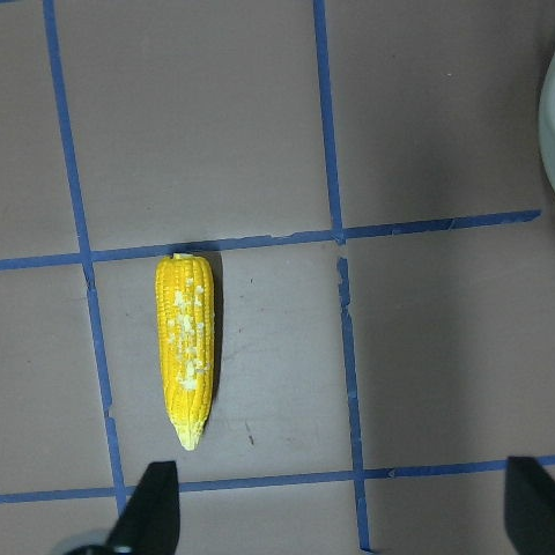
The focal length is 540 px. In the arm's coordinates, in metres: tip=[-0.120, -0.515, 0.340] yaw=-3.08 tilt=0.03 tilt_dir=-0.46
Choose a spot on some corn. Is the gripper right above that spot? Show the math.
Corn: at (185, 315)
Where the gripper would land: (321, 304)
Offset right in the image ≈ -0.117 m
Offset up in the image ≈ 0.000 m
Image right, in the arm's axes = (cos(yaw), sin(yaw)) = (cos(-3.08), sin(-3.08)) = (-0.998, -0.062)
Image up, in the arm's axes = (-sin(yaw), cos(yaw)) = (0.062, -0.998)
Move = offset right · image right + offset up · image up = -0.117 · (-0.998, -0.062) + 0.000 · (0.062, -0.998) = (0.117, 0.007) m
Target = tip + move = (-0.120, -0.515) + (0.117, 0.007) = (-0.003, -0.508) m
Distance to move = √(0.117² + 0.007²) = 0.117 m
Lined up (within 0.02 m)? 0.117 ≥ 0.02, so no
